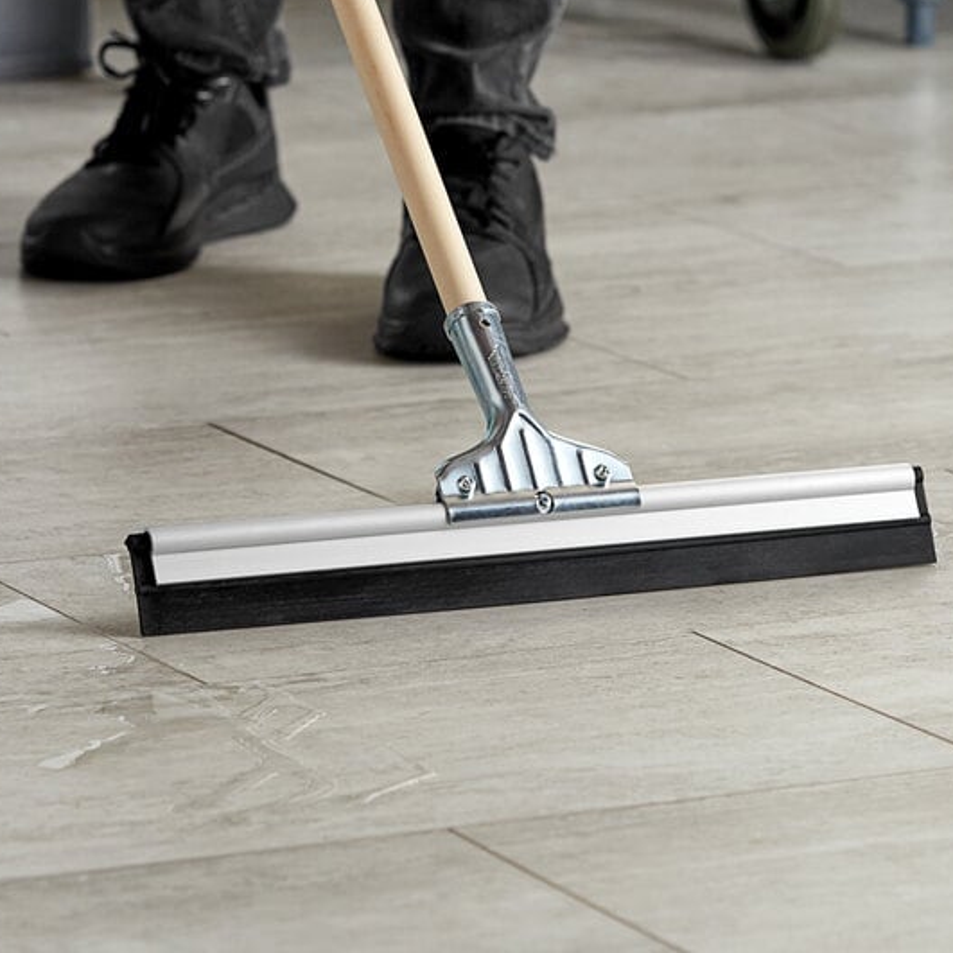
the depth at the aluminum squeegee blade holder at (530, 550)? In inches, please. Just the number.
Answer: 78.7
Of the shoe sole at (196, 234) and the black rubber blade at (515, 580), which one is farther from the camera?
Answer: shoe sole
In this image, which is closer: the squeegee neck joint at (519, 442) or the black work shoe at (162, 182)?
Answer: squeegee neck joint
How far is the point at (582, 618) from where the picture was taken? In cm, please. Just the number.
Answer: 200.4
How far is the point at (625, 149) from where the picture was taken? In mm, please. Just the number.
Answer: 3431
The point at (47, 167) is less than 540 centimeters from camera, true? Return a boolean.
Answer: True
